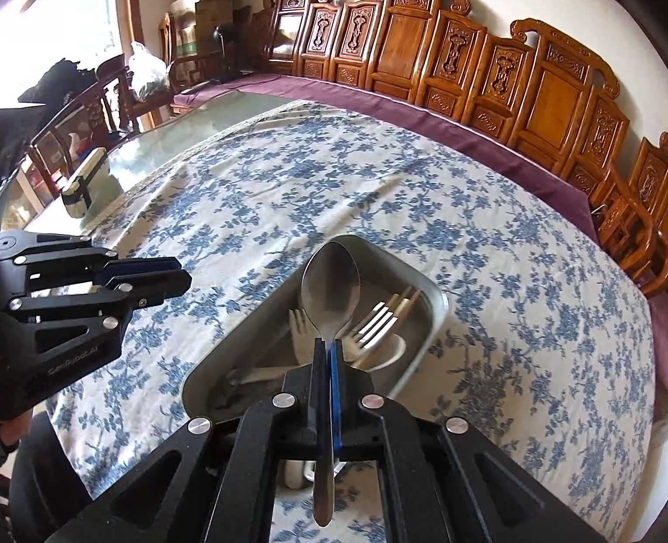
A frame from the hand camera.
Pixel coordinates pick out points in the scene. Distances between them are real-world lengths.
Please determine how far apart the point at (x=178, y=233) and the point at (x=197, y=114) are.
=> Approx. 504 mm
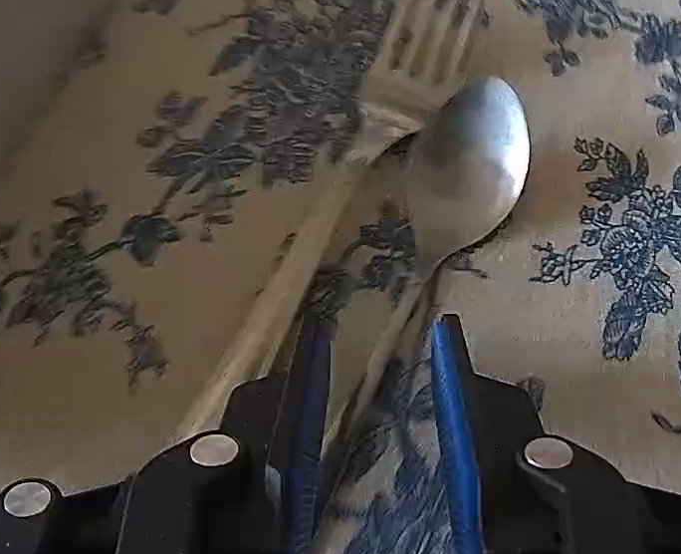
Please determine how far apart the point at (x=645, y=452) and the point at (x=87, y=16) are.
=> Approx. 214 mm
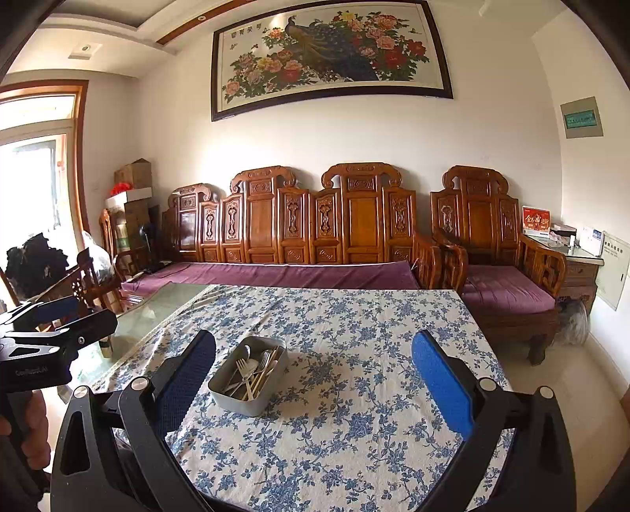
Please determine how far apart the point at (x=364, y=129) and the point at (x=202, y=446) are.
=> Approx. 1730 mm
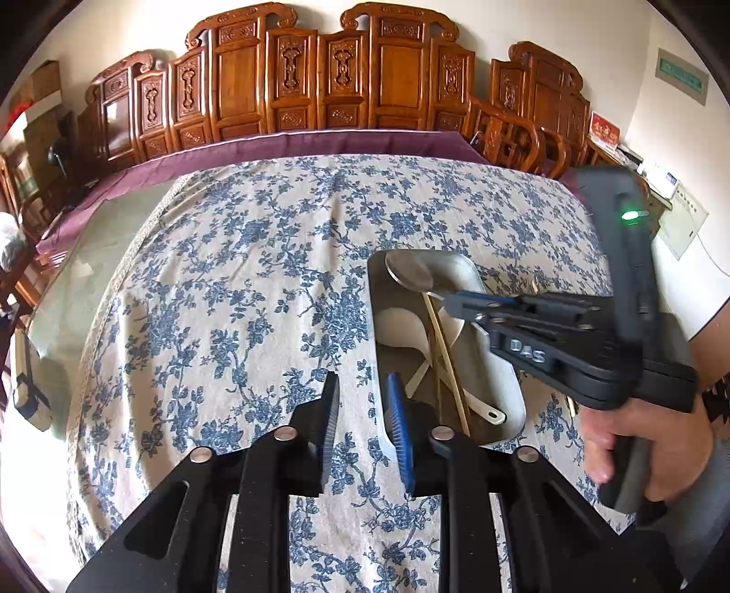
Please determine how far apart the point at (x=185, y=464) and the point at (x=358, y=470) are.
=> Approx. 182 mm
